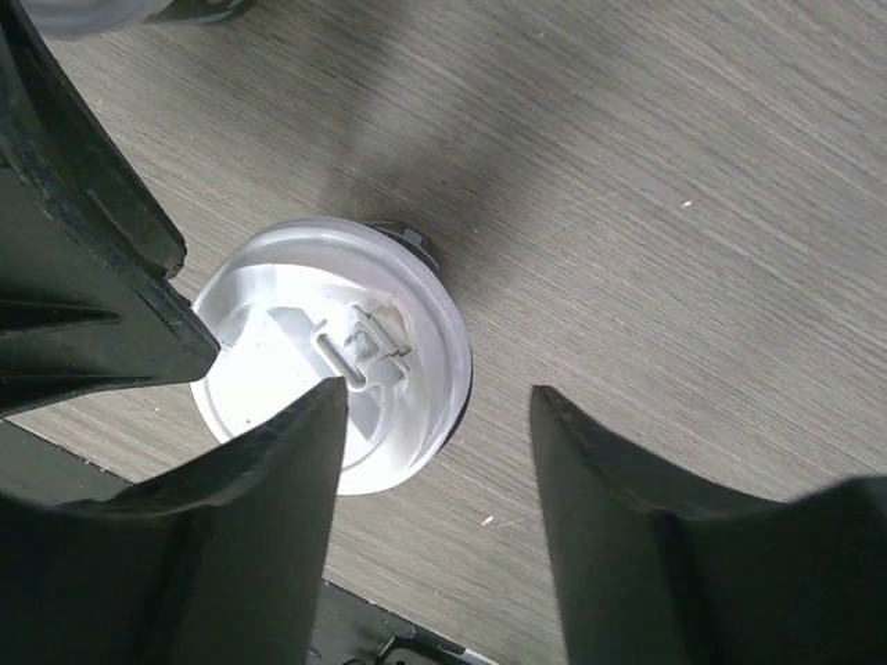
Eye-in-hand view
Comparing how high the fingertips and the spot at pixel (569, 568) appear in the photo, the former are higher.
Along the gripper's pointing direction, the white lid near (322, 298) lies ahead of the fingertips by 23 millimetres.
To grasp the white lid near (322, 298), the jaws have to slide left.
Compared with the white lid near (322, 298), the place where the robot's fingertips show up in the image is lower.
